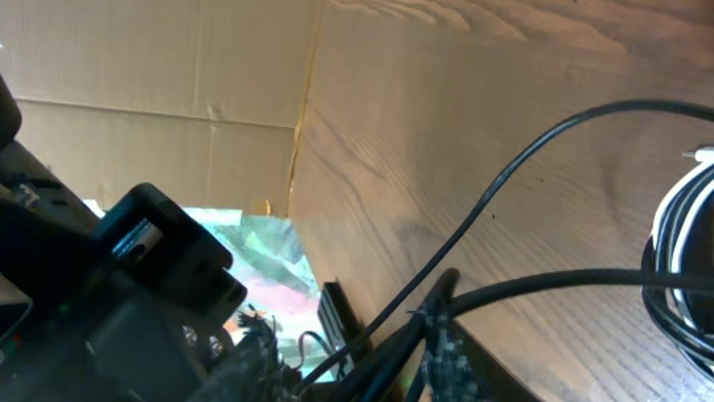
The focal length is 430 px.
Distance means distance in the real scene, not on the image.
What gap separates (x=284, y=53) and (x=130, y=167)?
388 mm

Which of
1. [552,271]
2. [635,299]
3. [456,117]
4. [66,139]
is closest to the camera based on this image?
[635,299]

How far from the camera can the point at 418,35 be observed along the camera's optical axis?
0.468m

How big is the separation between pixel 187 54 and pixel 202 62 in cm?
3.1

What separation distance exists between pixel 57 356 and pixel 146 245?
0.038 m

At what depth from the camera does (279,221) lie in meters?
1.011

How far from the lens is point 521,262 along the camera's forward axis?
313 mm

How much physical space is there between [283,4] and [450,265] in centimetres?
63.1

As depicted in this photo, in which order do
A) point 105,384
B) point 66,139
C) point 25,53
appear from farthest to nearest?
point 66,139 > point 25,53 > point 105,384

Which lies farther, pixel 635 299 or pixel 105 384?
pixel 635 299

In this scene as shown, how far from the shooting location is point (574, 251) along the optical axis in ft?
0.892

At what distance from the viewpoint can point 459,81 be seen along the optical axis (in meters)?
0.393

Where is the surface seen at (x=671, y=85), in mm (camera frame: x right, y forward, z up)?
(160, 223, 59)

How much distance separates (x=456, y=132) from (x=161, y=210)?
306mm

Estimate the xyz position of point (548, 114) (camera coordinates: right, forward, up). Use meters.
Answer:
(0.130, 0.296, 0.059)

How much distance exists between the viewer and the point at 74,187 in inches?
32.93

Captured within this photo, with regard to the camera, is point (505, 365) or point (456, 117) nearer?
point (505, 365)

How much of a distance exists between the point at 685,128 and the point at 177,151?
839 millimetres

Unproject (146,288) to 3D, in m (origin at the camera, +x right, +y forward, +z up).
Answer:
(-0.064, 0.127, -0.027)

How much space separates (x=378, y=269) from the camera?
53.0 centimetres

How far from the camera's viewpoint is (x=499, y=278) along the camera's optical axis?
1.091 feet

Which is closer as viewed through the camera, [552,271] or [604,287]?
[604,287]

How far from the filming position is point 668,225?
0.202 metres
